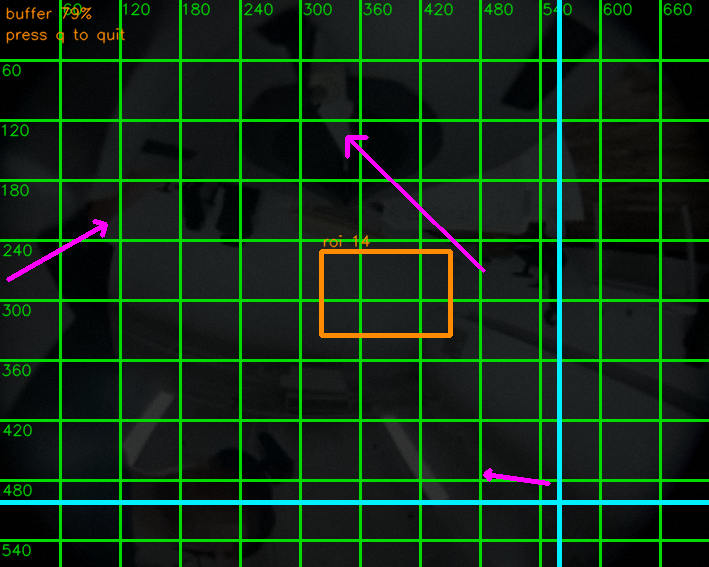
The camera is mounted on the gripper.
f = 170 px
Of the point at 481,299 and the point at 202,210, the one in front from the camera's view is the point at 202,210.
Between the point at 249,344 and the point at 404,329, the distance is 2.8 metres.
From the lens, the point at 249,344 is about 2.4 metres away.
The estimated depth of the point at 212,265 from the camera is 2.1 metres.
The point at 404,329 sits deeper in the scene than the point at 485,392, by 1.2 metres.
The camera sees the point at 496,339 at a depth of 2.0 metres.
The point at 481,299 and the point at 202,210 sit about 4.5 metres from each other.
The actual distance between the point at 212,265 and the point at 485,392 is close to 4.6 metres.
